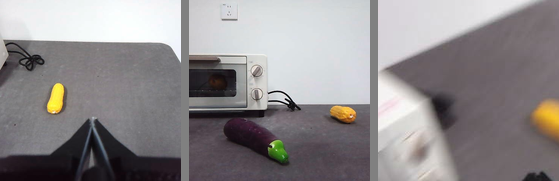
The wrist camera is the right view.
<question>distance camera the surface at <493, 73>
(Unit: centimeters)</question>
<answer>81.6cm</answer>
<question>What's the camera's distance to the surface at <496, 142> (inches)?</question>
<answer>25.5in</answer>
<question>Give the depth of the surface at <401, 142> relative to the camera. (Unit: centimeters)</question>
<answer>43.0cm</answer>
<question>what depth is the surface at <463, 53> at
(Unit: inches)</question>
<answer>35.4in</answer>
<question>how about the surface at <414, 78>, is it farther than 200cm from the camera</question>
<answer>No</answer>
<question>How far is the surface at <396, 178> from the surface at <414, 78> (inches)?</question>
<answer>16.1in</answer>
